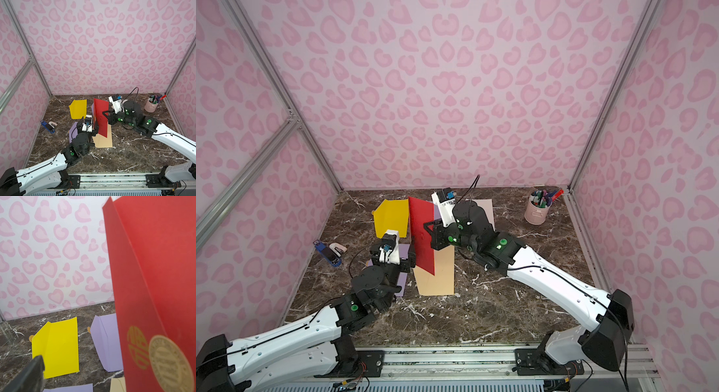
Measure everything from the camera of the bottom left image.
Question: What's the range from the camera to the round gold seal at (171, 367) in m? Leave out the unit.
Answer: 0.066

Question: Is the round gold seal at (171, 367) left or right of the gripper, and by how much in m?
Answer: 0.038 right

